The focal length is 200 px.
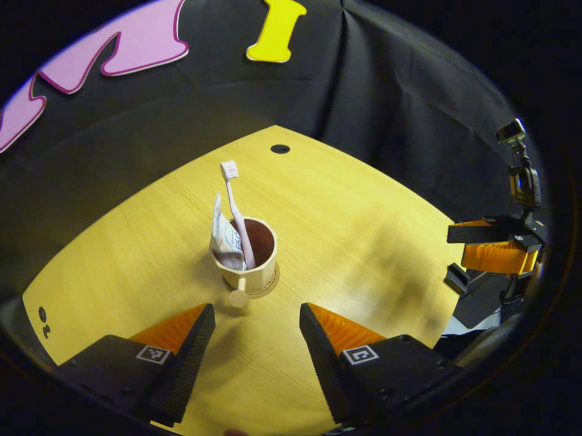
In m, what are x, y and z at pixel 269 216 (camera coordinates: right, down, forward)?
(-0.041, -0.003, 0.374)

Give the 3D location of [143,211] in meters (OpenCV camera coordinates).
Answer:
(-0.313, -0.019, 0.330)

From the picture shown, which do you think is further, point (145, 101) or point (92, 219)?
point (92, 219)

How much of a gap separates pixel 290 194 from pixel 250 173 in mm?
120

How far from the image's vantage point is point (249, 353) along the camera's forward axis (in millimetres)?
203

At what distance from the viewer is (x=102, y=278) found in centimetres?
21.1

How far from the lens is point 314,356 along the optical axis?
0.090m

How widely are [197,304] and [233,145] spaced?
0.495 m

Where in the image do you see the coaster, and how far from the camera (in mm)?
(272,284), 283 mm

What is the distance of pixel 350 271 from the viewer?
0.316 metres

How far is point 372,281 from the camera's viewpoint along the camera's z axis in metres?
0.306

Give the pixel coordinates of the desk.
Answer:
(356, 242)

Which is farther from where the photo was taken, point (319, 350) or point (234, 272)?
point (234, 272)

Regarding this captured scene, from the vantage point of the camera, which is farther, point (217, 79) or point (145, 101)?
point (217, 79)

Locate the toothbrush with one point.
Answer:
[236,208]

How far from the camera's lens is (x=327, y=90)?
0.570 metres

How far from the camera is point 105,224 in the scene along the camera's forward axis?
283mm

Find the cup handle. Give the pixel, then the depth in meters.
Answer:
(239,293), 0.175 meters

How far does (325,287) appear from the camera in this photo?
291mm

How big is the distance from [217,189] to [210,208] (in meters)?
0.063

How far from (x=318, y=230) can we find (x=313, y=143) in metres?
0.389
